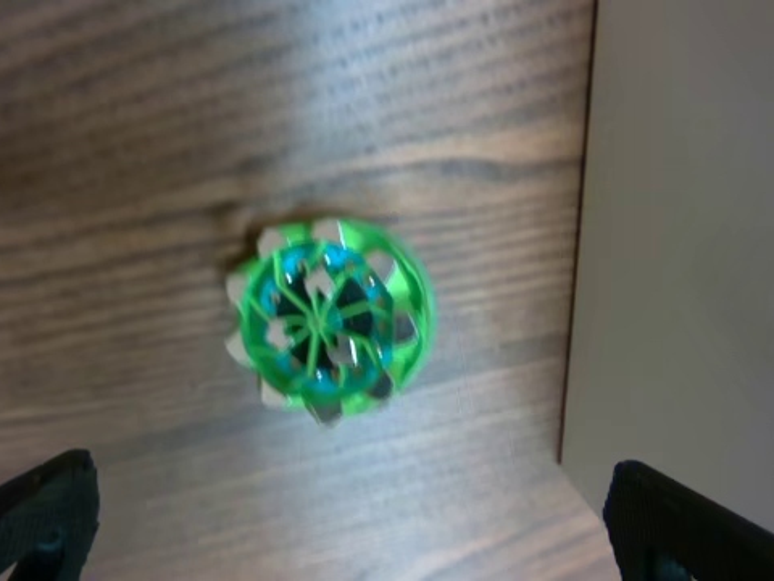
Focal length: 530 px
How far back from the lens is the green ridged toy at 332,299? ~12.7 centimeters
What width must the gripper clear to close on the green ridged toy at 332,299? ~4.9 centimeters
